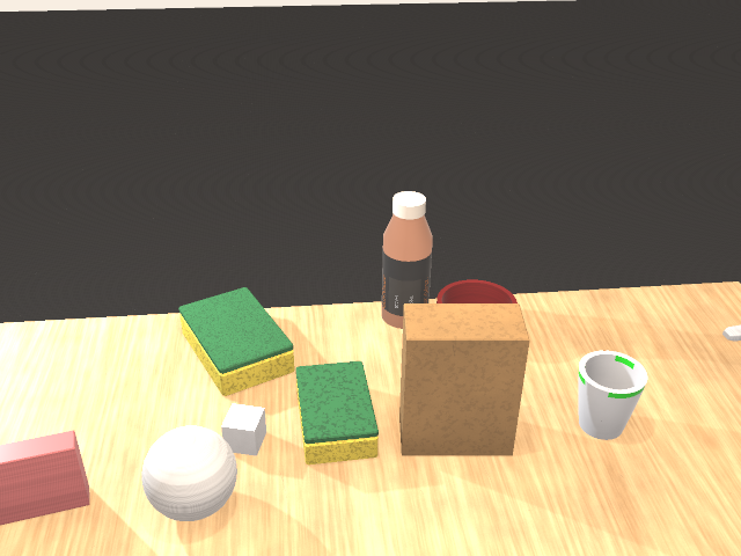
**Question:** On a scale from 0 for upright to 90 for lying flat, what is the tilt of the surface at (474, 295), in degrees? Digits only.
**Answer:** 1

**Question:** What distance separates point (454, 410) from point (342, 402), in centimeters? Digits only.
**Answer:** 9

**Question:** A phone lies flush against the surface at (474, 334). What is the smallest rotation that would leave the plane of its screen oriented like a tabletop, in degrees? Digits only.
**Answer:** 2

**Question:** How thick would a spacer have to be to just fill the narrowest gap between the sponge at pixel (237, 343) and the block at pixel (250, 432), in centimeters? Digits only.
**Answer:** 4

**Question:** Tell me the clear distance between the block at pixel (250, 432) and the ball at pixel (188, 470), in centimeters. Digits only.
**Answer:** 2

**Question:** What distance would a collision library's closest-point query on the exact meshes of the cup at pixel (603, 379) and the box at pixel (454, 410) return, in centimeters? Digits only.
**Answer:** 5

